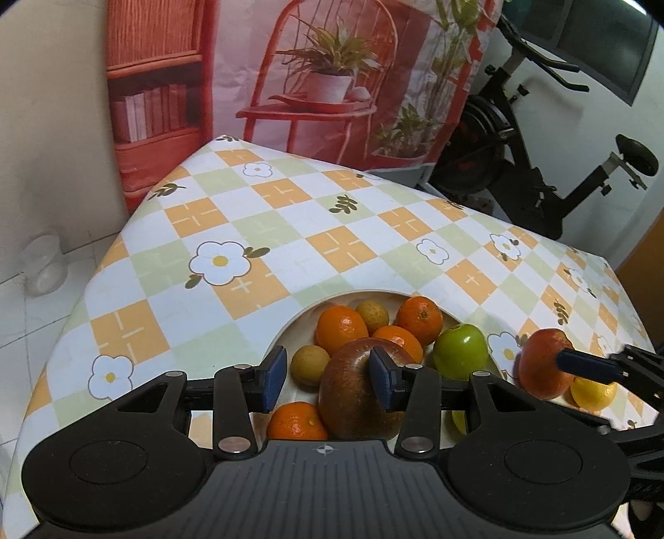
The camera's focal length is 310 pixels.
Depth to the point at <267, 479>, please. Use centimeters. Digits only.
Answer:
5.1
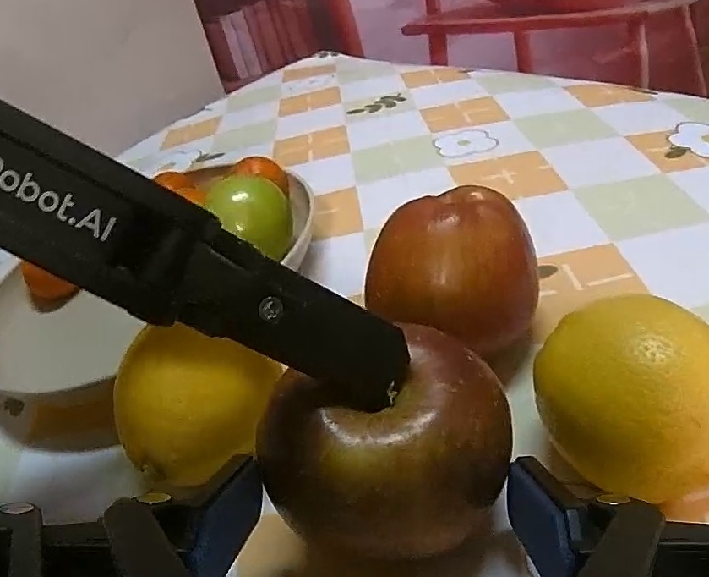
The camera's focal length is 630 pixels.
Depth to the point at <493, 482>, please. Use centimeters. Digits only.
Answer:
12.6
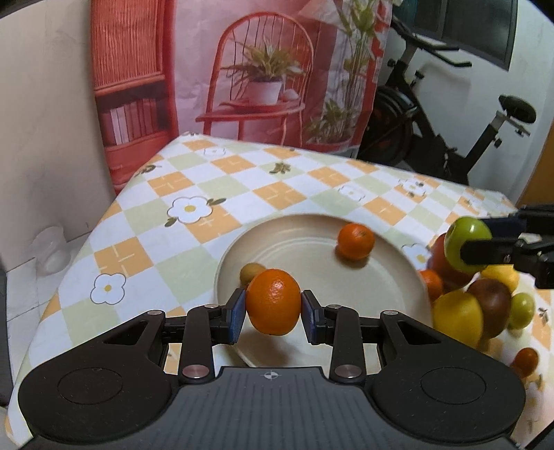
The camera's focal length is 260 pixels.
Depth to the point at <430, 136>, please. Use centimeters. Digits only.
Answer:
108.9
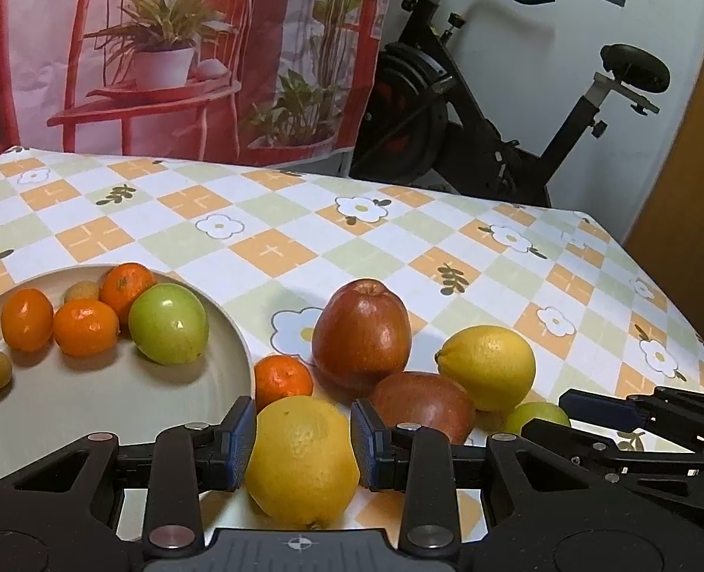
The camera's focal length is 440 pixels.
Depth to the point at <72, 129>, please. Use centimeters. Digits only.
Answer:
66.6
